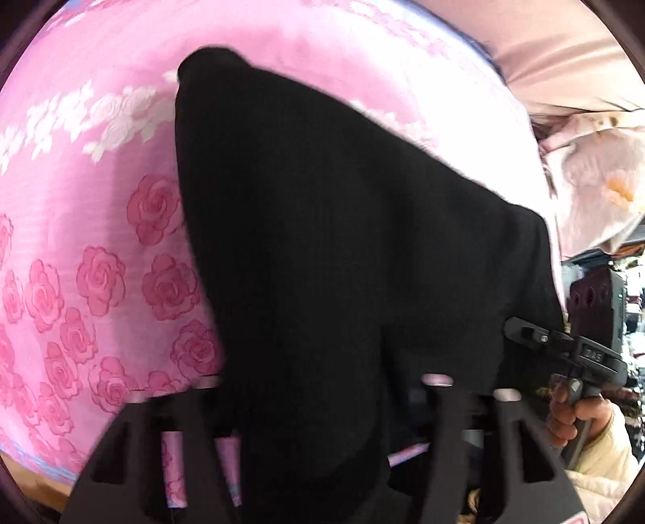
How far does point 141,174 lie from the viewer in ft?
0.341

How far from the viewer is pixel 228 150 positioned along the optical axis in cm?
8.6

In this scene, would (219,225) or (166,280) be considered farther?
(166,280)

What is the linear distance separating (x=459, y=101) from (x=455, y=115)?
4.6cm

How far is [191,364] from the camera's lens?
0.364 feet

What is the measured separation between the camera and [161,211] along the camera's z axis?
0.109 meters

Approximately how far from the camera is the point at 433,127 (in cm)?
20.7

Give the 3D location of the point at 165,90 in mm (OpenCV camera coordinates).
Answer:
(-105, -119, 108)

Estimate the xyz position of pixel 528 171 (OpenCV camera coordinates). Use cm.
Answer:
(38.1, -18.7, 32.4)

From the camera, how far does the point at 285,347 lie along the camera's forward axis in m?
0.084

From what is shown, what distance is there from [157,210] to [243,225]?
0.064 m

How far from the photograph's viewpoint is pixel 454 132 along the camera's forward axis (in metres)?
0.223

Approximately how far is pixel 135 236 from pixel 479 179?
316 millimetres

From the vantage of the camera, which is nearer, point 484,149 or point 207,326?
point 207,326

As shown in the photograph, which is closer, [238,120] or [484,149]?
[238,120]

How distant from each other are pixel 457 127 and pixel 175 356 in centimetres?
33.6

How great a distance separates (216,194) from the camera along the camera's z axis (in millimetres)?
87

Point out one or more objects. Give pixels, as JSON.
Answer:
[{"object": "pink rose-print bedsheet", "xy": [100, 201]}, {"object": "cream sleeve", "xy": [596, 471]}]
